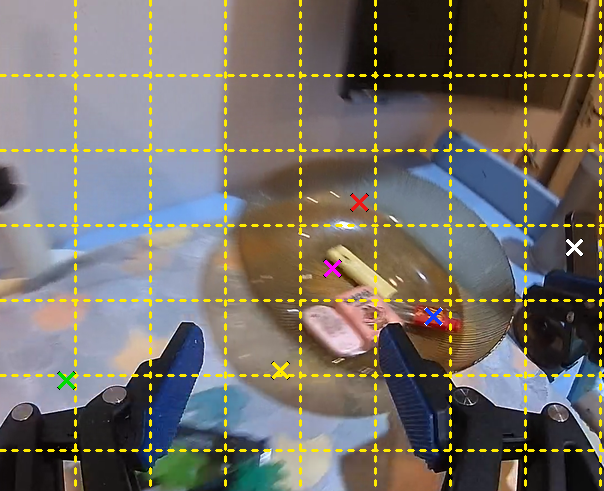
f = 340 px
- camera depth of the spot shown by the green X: 8.0 inches.
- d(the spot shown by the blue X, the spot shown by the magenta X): 4.6 inches.
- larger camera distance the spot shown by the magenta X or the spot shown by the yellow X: The spot shown by the magenta X.
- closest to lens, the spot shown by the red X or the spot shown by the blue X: The spot shown by the blue X.
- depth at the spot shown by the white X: 10.2 inches.
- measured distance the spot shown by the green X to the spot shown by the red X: 14.2 inches.
